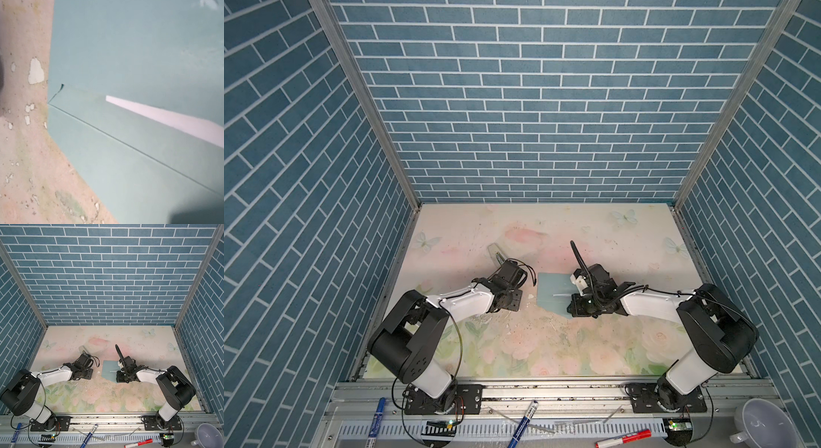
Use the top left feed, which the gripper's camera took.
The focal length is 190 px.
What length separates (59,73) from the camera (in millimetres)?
138

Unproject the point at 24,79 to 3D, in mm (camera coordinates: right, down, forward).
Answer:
(-62, -22, 173)

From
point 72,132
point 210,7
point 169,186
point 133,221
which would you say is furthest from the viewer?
point 72,132

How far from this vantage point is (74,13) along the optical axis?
0.395 feet

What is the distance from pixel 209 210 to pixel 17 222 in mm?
201

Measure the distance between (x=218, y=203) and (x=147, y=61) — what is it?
6.4 cm

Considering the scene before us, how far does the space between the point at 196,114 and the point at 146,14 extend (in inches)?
1.77

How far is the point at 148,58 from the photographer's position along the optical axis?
0.276 ft

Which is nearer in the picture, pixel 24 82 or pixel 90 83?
pixel 90 83

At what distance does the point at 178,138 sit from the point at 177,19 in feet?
0.148

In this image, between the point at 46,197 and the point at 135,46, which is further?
the point at 46,197

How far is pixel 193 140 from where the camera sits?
0.075 metres

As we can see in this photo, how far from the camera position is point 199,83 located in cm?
6.8

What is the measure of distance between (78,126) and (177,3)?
0.289 ft

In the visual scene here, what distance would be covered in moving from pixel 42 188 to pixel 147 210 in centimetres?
10.4

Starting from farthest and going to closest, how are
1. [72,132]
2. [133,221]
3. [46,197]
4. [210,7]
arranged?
[46,197] > [72,132] > [133,221] > [210,7]

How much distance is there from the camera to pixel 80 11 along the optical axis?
0.381 ft

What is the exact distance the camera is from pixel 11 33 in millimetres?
179

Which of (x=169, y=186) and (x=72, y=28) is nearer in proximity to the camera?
(x=169, y=186)

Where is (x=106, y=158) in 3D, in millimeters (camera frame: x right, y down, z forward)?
(-2, 26, 116)

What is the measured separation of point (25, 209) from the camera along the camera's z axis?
198 millimetres

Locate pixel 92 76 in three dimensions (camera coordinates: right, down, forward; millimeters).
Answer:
(-9, -17, 114)

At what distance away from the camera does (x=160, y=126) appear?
0.280ft
